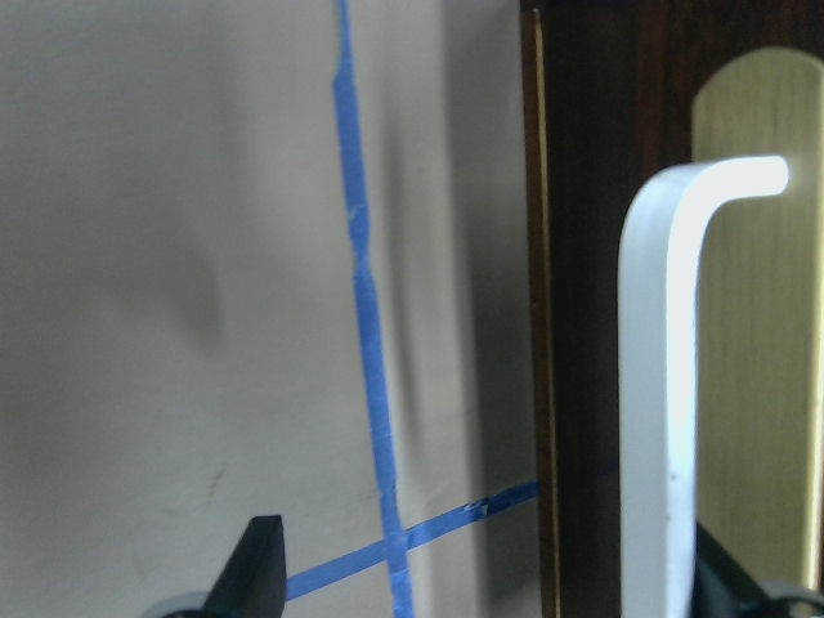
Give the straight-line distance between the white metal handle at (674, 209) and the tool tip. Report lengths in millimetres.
About 96 millimetres from the white metal handle at (674, 209).
